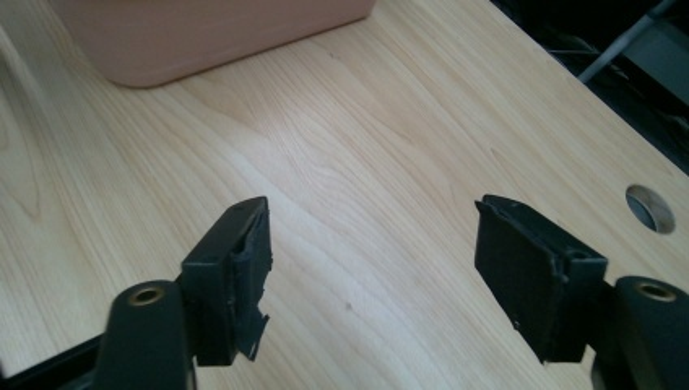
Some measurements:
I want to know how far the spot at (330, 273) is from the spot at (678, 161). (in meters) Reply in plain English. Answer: The real-world distance between the spot at (330, 273) and the spot at (678, 161) is approximately 1.925m.
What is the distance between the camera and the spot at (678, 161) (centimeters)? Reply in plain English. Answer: The distance between the lens and the spot at (678, 161) is 148.9cm.
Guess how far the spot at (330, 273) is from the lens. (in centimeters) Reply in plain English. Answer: The camera is separated from the spot at (330, 273) by 21.0cm.
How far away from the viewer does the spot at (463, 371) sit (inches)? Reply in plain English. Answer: Relative to the camera, the spot at (463, 371) sits at a depth of 8.0in.
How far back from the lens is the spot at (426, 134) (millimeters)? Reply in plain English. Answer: The camera sees the spot at (426, 134) at a depth of 286mm.
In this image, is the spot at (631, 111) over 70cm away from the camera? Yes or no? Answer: yes
